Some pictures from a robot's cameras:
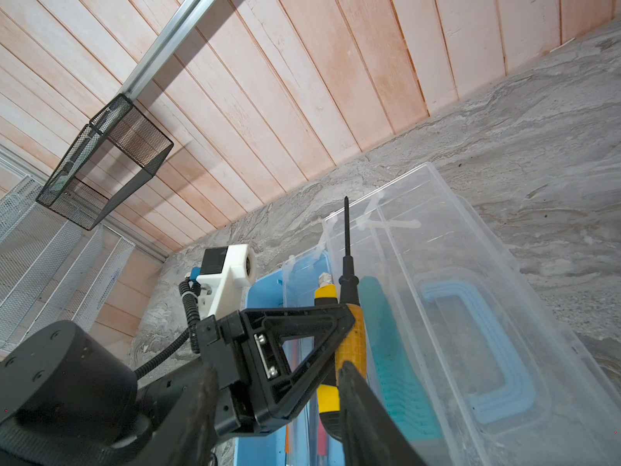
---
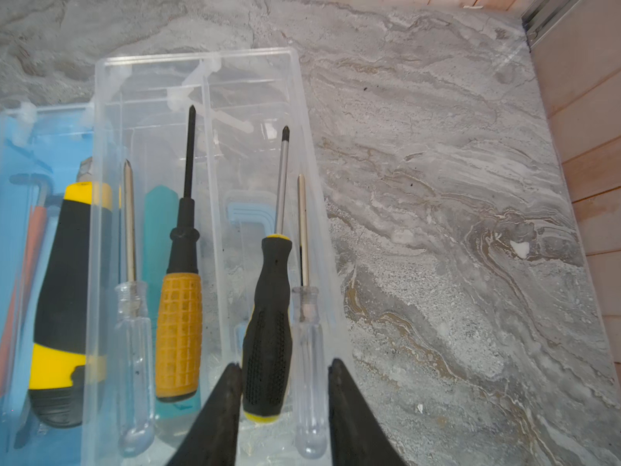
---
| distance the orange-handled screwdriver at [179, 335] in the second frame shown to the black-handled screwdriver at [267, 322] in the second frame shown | 4.2 centimeters |
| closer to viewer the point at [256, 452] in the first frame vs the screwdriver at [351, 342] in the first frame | the screwdriver at [351, 342] in the first frame |
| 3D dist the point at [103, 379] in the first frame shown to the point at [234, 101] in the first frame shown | 52.0 centimeters |
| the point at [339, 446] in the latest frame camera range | 7.5 centimeters |
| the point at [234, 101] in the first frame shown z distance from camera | 52.8 centimeters |
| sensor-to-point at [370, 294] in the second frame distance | 27.3 centimeters |
